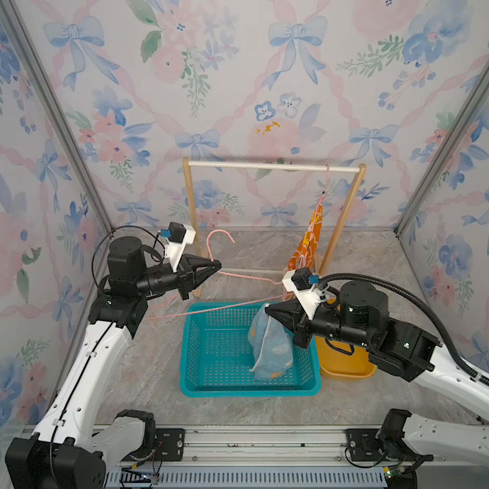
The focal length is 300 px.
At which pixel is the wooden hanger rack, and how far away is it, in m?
(190, 179), 0.780 m
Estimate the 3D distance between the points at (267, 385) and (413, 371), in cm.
46.1
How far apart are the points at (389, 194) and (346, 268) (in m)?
0.328
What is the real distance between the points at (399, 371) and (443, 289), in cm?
71.4
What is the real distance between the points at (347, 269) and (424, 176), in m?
0.417
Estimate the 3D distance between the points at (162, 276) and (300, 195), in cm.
71.9
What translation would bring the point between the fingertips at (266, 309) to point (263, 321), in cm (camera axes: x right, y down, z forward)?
-0.4, 3.0, 2.3
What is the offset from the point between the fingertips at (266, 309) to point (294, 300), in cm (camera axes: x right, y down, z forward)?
5.0, -2.2, -3.8
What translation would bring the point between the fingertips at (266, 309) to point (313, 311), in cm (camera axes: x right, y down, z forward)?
8.0, -0.7, -6.9
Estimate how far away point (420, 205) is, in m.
1.133
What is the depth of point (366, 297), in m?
0.481
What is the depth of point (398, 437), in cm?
63.6
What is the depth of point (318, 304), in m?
0.590
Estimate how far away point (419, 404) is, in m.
0.825
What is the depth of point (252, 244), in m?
1.190
